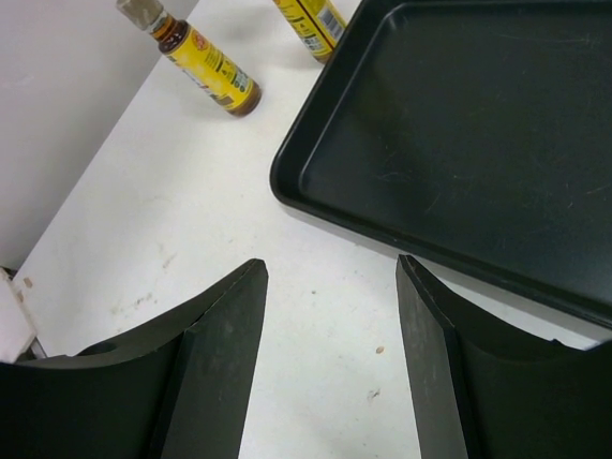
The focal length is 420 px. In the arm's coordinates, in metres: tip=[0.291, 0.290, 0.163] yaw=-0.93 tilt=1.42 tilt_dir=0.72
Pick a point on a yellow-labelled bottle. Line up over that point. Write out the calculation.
Yellow-labelled bottle: at (234, 90)
Going straight down, the gripper lands at: (451, 345)
Error right in the image: about -0.173 m
Error up in the image: about 0.265 m
Image right, in the arm's axes = (cos(yaw), sin(yaw)) = (cos(-0.93), sin(-0.93)) = (0.598, -0.802)
Image up, in the arm's axes = (-sin(yaw), cos(yaw)) = (0.802, 0.598)
Move = error right * image right + error up * image up = -0.173 * (0.598, -0.802) + 0.265 * (0.802, 0.598) = (0.109, 0.297) m
Goal = tip + move = (0.291, 0.290) + (0.109, 0.297) = (0.400, 0.587) m
Distance to move = sqrt(0.109^2 + 0.297^2) = 0.316 m
Lined up before the move (within 0.02 m)? 0.316 >= 0.02, so no
